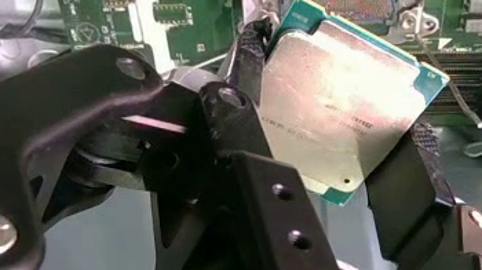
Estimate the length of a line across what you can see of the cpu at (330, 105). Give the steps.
True size ~ 4.1 cm
Opposite edges: (263, 69), (397, 142)
Size in pixels = sqrt((397 - 263)**2 + (142 - 69)**2) = 153 px
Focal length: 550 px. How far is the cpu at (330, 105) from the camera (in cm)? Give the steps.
Depth = focal length * true size / size in pixels = 550 * 4.1 / 153 = 14.7 cm
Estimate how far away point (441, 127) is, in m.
0.318
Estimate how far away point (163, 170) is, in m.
0.112
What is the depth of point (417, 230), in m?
0.128
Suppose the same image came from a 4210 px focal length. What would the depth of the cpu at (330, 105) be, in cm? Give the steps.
Depth = focal length * true size / size in pixels = 4210 * 4.1 / 153 = 112.8 cm
